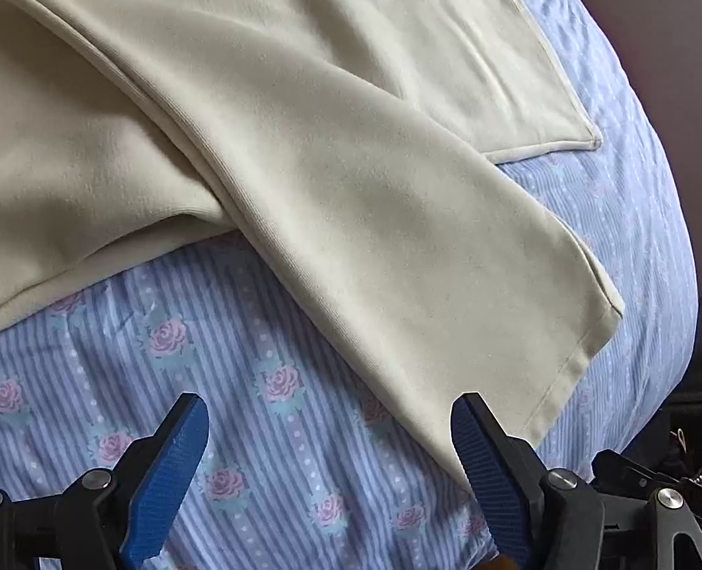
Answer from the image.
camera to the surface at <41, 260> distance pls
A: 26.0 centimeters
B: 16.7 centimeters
B
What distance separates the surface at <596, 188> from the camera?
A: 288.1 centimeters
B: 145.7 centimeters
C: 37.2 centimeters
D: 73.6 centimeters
C
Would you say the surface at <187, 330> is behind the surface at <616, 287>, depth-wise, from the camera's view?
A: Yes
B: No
B
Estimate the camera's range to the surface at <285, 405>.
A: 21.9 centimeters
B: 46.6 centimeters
A
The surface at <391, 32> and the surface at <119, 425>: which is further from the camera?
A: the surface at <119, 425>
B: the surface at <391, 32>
B
